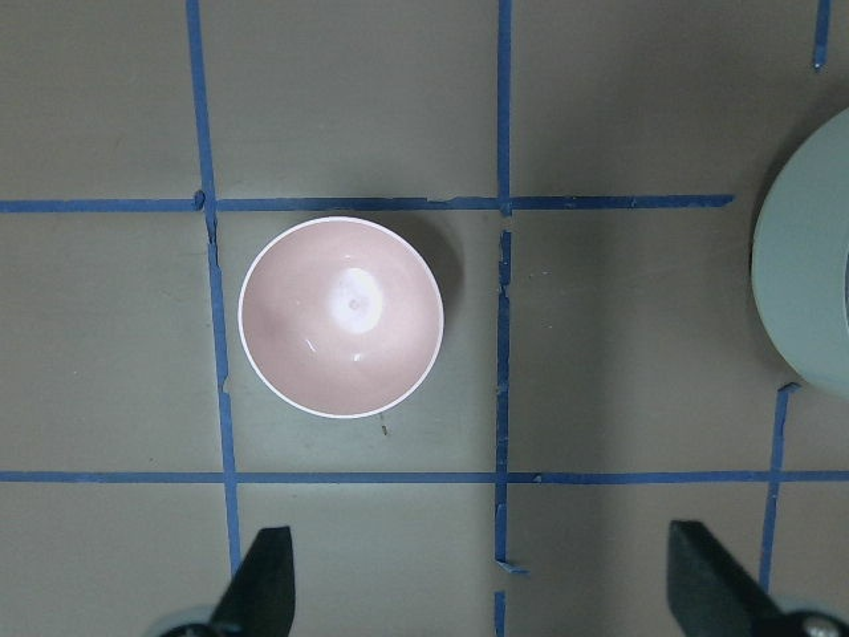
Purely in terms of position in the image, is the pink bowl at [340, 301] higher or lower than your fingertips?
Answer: Higher
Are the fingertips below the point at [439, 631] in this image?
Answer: No
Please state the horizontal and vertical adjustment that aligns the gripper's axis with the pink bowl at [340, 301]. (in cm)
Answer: 8.8 cm to the left, 3.4 cm up
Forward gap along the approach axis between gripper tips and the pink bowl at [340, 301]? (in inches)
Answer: About 13.8 in
